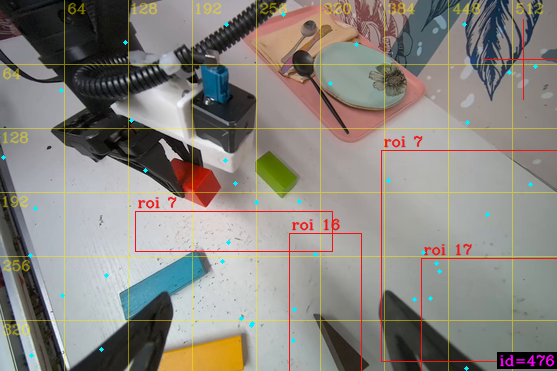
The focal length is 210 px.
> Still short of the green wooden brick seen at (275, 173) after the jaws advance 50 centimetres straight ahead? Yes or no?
No
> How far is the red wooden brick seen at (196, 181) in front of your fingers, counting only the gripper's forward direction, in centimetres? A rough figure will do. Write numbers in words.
Thirteen centimetres
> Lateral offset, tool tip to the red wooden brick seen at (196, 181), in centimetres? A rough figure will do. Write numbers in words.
Nine centimetres to the left
